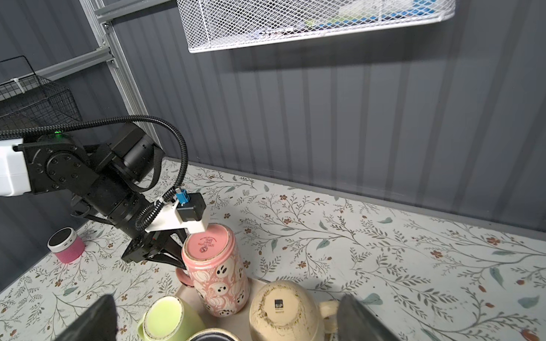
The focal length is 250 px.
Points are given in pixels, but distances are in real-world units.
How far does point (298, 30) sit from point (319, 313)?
374 millimetres

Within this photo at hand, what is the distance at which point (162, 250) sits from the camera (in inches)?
13.86

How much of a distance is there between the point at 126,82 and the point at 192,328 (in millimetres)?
738

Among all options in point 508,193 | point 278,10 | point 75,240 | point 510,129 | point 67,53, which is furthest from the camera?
point 67,53

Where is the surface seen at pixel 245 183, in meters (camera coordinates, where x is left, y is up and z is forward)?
(0.083, -0.034, 0.687)

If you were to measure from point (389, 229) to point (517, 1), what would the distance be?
34.9cm

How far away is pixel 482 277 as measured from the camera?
441 millimetres

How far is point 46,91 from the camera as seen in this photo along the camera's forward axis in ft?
1.829

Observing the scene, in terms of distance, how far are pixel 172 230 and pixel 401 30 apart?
456mm

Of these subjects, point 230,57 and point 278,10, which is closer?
point 278,10

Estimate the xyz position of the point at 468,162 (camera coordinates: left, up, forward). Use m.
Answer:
(-0.323, 0.013, 0.490)

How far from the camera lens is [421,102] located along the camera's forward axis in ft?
1.534

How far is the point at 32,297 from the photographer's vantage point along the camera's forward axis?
18.35 inches

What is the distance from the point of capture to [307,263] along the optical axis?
483mm

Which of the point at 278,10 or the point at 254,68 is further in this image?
the point at 254,68

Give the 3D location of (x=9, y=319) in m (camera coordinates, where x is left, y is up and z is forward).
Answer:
(0.546, -0.291, 0.430)

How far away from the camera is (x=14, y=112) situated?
494 mm

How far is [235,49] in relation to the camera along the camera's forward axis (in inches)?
21.80

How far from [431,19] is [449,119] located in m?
0.191

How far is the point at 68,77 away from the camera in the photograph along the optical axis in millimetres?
610

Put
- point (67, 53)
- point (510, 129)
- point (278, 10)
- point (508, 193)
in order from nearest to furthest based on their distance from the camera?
1. point (278, 10)
2. point (510, 129)
3. point (508, 193)
4. point (67, 53)

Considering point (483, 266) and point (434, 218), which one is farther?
point (434, 218)
